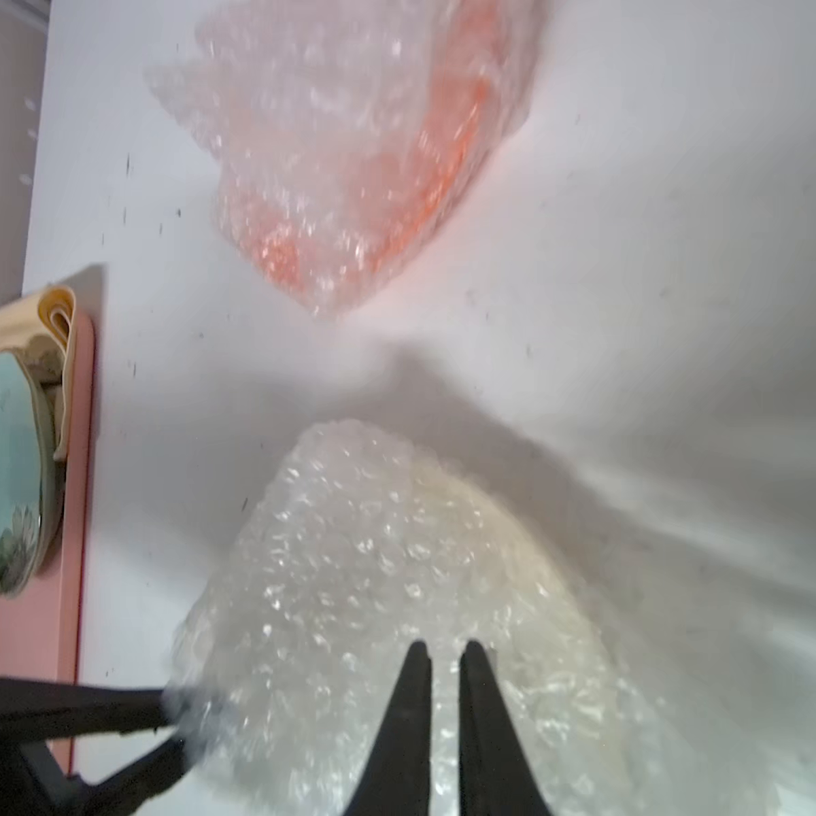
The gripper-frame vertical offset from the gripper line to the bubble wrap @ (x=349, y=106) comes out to 10.3 cm up.
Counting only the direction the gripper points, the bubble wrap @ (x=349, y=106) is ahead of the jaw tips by 11.8 cm.
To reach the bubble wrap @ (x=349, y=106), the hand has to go left.
